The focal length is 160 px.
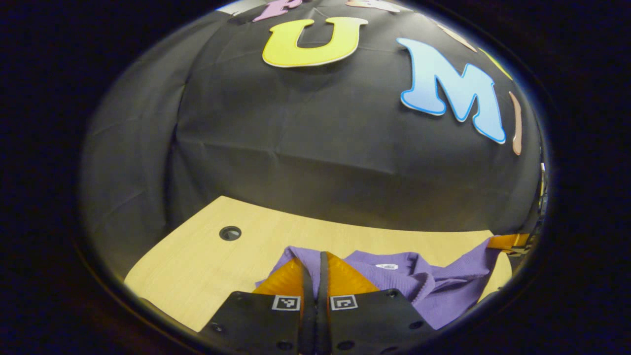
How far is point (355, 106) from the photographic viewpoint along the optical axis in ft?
1.103

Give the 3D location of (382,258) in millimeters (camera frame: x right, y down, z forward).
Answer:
(158, 204, 305)

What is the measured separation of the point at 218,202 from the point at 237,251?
0.237 metres

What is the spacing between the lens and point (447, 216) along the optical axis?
37.4 cm

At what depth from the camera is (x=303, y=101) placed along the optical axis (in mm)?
365

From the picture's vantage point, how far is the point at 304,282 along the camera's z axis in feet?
0.283

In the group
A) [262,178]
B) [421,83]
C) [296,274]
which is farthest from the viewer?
[262,178]

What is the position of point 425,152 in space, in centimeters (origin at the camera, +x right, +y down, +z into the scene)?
(28.0, -8.5, 32.3)

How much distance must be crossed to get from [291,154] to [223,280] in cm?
38.5

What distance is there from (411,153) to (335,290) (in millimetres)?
379

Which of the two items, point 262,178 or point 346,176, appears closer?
point 346,176

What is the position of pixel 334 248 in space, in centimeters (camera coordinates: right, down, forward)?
(4.8, 18.3, 34.4)

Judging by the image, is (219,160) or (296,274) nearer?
(296,274)

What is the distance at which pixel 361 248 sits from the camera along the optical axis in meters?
0.348

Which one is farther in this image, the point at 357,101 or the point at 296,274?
the point at 357,101

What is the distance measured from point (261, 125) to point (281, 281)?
44.5 cm

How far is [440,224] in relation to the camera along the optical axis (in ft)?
1.281

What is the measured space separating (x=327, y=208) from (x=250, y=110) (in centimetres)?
41.1

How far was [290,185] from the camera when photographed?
1.480 ft

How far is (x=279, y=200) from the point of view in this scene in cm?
48.2

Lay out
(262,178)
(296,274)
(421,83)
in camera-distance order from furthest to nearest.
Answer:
1. (262,178)
2. (421,83)
3. (296,274)

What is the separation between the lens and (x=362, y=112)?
336 millimetres

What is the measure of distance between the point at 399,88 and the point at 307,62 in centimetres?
26.1
